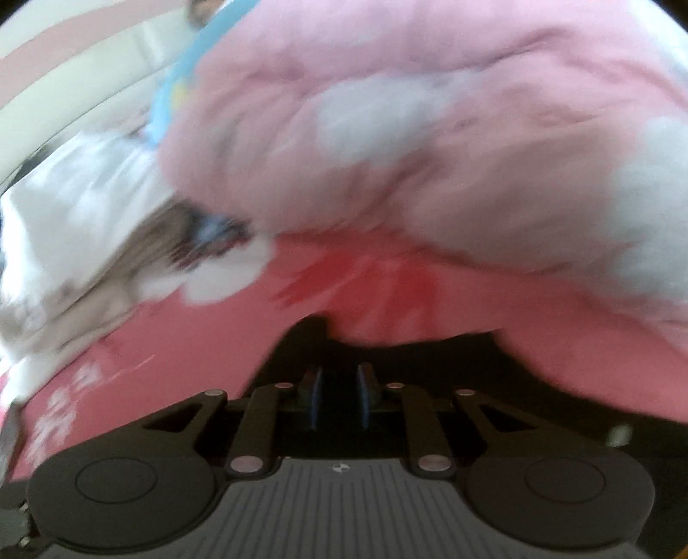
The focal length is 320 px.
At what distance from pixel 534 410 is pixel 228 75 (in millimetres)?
317

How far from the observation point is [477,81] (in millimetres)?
150

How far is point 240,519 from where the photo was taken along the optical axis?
43 mm

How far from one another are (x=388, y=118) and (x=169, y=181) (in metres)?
0.201

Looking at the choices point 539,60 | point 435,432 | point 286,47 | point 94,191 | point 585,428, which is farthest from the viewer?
point 94,191

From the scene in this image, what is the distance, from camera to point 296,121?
20.7cm

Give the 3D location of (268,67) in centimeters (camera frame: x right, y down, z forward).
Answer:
(-5.4, -17.0, 19.3)

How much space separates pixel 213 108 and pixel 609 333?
0.337 m

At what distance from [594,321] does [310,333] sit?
203 millimetres

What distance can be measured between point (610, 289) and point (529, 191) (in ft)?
0.232

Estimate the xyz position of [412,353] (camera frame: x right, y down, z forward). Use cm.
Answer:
(4.5, 3.5, 20.1)

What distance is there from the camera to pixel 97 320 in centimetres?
25.5

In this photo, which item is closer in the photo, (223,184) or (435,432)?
(435,432)

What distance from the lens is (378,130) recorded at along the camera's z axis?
0.612 ft

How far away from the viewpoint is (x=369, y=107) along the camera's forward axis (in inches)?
7.45

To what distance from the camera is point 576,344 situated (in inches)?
6.91

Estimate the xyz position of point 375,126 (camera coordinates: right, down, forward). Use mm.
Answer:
(21, -109, 187)

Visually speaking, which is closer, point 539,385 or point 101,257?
point 539,385

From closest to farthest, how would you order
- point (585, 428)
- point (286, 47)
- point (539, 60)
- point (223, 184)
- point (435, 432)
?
point (435, 432) → point (539, 60) → point (585, 428) → point (286, 47) → point (223, 184)

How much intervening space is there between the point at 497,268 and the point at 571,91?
0.125 meters

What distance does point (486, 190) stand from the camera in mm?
158

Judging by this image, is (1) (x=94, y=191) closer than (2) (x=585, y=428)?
No

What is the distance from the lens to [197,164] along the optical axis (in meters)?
0.227
